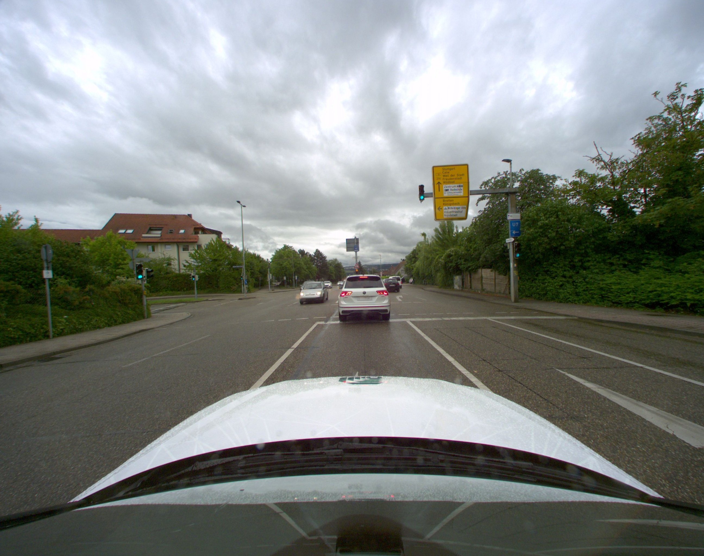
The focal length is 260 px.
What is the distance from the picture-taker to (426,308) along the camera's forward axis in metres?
12.6

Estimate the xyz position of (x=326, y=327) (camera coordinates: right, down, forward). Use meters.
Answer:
(-0.98, 1.58, 8.36)

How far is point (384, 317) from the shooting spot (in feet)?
30.4

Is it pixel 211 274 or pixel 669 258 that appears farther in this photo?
pixel 211 274

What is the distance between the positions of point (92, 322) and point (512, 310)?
56.8 feet

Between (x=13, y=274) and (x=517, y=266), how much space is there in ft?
76.2

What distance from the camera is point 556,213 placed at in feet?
40.7

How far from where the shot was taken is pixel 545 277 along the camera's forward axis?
1406 centimetres

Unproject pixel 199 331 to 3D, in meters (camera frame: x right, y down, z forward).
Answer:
(-5.37, 1.86, 8.98)

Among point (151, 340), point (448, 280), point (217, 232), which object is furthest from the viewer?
point (217, 232)

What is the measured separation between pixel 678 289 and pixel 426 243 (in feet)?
102

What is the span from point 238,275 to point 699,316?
43.4 metres

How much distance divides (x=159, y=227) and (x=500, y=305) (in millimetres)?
54138

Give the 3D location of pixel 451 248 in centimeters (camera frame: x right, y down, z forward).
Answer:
(911, -261, 2528)

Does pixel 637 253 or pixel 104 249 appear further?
pixel 104 249

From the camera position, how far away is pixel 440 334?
22.5 feet

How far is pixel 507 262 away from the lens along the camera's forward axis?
17.2 metres

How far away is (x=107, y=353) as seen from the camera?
6516mm

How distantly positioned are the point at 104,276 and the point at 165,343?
26.6ft

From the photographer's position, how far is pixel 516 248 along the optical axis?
14.2m

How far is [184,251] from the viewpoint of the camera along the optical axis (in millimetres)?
45268

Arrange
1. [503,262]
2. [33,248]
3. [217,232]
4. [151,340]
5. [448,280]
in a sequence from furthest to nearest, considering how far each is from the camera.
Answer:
[217,232] → [448,280] → [503,262] → [33,248] → [151,340]

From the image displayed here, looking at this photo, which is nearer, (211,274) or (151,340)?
(151,340)
